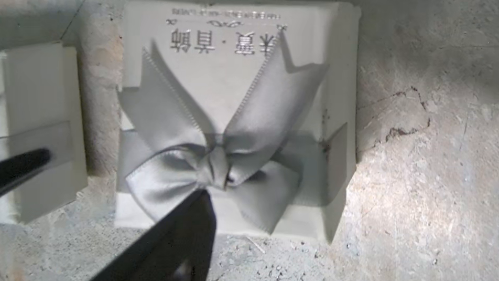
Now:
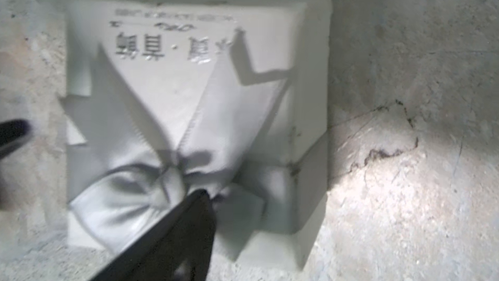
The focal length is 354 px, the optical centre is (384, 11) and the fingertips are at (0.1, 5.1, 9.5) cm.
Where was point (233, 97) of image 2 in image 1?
[274, 85]
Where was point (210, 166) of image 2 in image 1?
[253, 145]
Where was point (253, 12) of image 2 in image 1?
[293, 10]
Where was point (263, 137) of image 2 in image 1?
[300, 119]
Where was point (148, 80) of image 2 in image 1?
[199, 71]
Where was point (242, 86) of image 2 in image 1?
[282, 76]
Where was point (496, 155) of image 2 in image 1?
[495, 133]
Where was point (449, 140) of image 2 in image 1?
[455, 120]
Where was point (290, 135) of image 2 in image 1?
[322, 118]
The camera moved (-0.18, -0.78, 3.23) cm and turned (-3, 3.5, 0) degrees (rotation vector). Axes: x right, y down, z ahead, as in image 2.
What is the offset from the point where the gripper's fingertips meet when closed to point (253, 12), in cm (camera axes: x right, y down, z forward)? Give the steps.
Same point in image 1: (293, 10)
Lens distortion: small
Corrected for the turn = (293, 10) rotated by (3, -3.5, 0) degrees = (269, -9)
Disparity in y = -9 - 12 = -21 px
Pixels from centre = -9 - 11 = -20 px
Depth = (focal length * move down - pixels from centre * move ahead) / disparity = (354 * (-0.78) - (-20) * 3.23) / (-21) = (-276.12 - (-64.6)) / (-21) = -211.52 / (-21) = 10.1 cm
Right of the camera = (x - centre x) * depth / focal length = (253 - 384) * 10.1 / 354 = -3.7 cm
Down from the camera = (y - centre y) * depth / focal length = (12 - 11) * 10.1 / 354 = 0.0 cm
From the fingertips = (right, down, depth) - fingertips = (-3.7, 0.0, 10.1) - (0.1, 5.1, 9.5) = (-3.8, -5.1, 0.6) cm
Between the fingers? no
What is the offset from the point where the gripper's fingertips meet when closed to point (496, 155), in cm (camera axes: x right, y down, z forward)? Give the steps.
Same point in image 1: (495, 133)
Lens distortion: small
Corrected for the turn = (495, 133) rotated by (3, -3.5, 0) degrees = (470, 111)
Disparity in y = 111 - 155 = -44 px
Pixels from centre = 111 - 11 = 100 px
Depth = (focal length * move down - pixels from centre * move ahead) / disparity = (354 * (-0.78) - 100 * 3.23) / (-44) = (-276.12 - 323) / (-44) = -599.12 / (-44) = 13.6 cm
Right of the camera ≈ 4.3 cm
Down from the camera ≈ 5.2 cm
From the fingertips = (right, down, depth) - fingertips = (4.3, 5.2, 13.6) - (0.1, 5.1, 9.5) = (4.2, 0.1, 4.1) cm
Between the fingers? no
